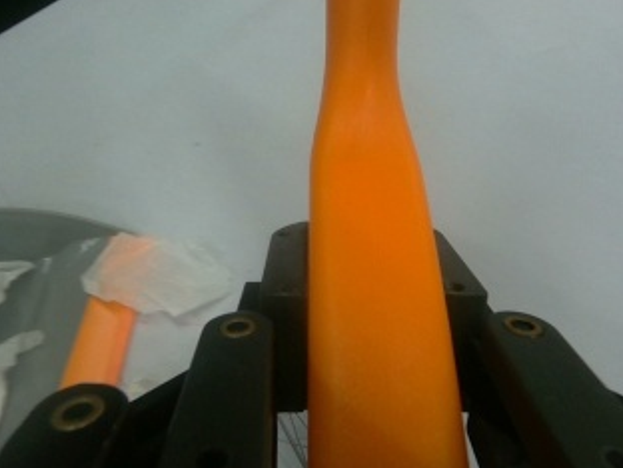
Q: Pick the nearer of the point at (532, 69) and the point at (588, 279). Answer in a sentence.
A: Of the two, the point at (532, 69) and the point at (588, 279), the one nearest the camera is the point at (588, 279).
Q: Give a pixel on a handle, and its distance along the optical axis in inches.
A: (378, 295), 3.0 in
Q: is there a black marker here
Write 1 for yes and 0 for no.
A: 0
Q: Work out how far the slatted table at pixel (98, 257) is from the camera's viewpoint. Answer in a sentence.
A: I can't find the slatted table in this picture.
